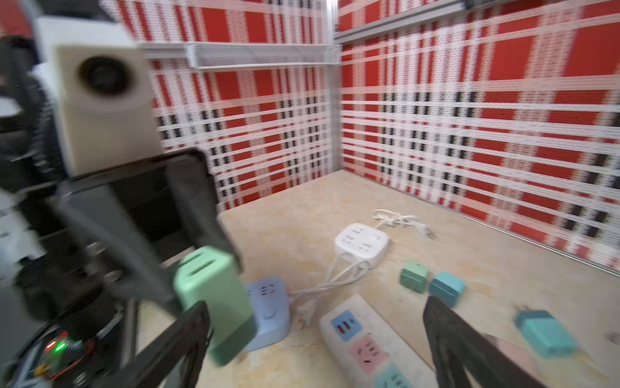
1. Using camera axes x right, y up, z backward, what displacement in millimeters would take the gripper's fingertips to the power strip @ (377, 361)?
(79, -147, -171)
